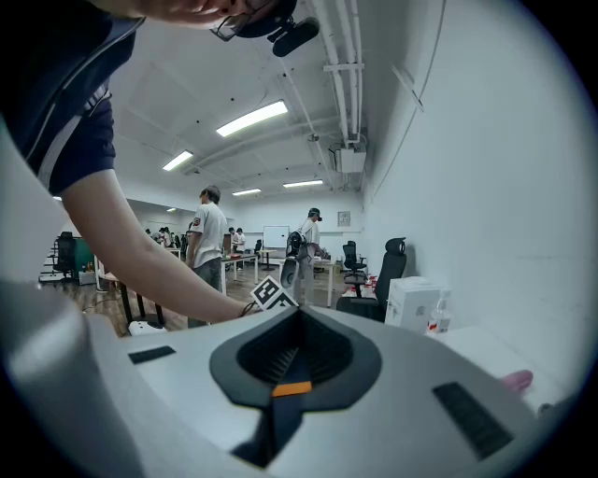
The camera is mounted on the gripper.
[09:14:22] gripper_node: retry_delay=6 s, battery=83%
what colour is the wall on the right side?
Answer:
the wall on the right is white.
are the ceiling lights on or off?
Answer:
switched on
Estimate the camera's range to the spot @ (275, 236).
Answer:
540 centimetres
Tell me the distance from the viewpoint to the spot at (418, 217).
Answer:
100 centimetres
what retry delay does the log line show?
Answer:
the retry delay is 6 s.
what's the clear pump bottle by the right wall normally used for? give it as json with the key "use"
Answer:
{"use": "dispensing a liquid such as soap or hand sanitizer"}
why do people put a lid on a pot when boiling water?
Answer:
a lid traps the heat so the water boils faster.
